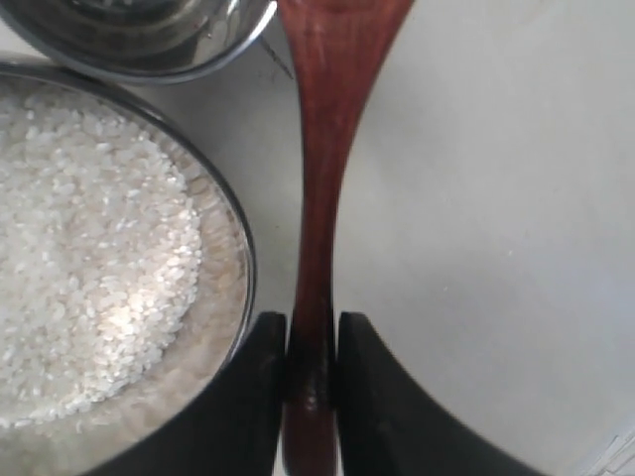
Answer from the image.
1. Would you say the surface at <199, 157> or the surface at <116, 329> is farther from the camera?
The surface at <116, 329>
2. How far do you reckon the surface at <401, 278> is from the surface at <534, 121>, in millimetres?
115 millimeters
3. Would you say the surface at <322, 298> is behind the surface at <430, 426>, depth-wise, from the camera's view?
Yep
